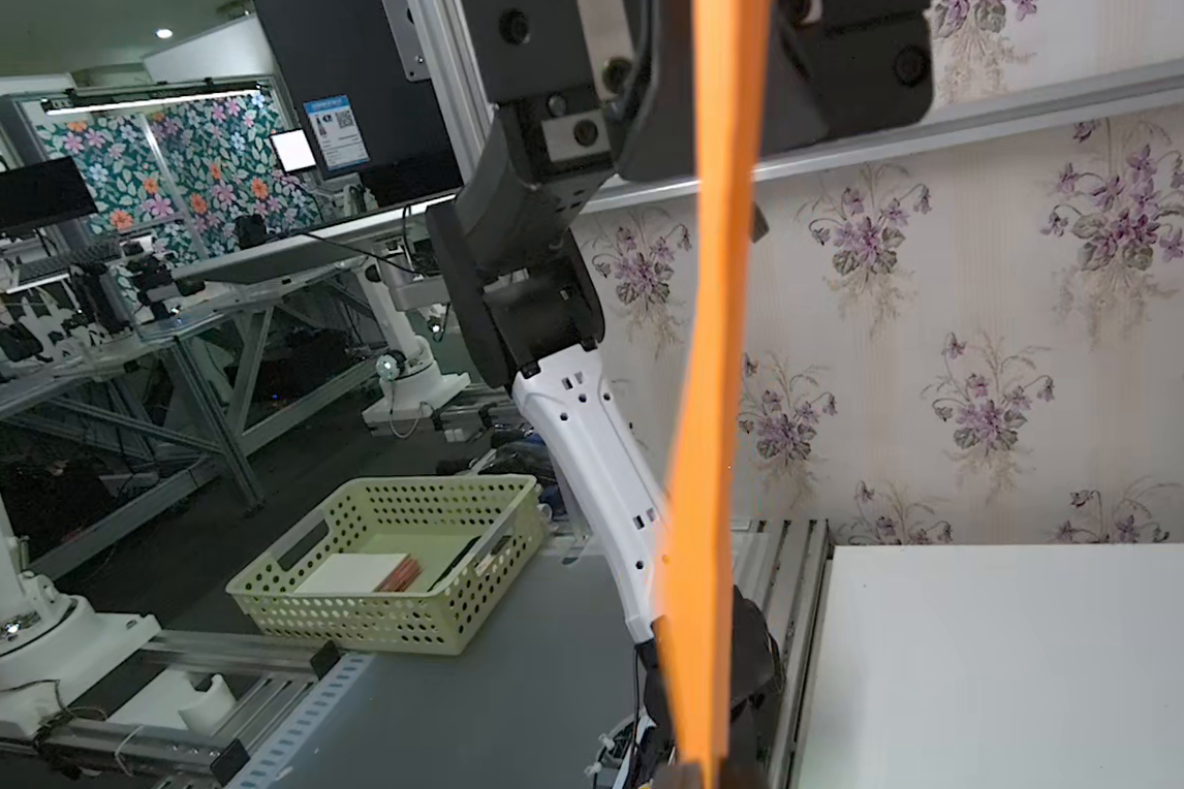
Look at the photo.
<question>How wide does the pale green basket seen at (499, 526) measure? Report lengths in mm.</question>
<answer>Roughly 319mm.</answer>
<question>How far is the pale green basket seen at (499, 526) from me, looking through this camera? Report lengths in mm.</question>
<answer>761mm, roughly.</answer>
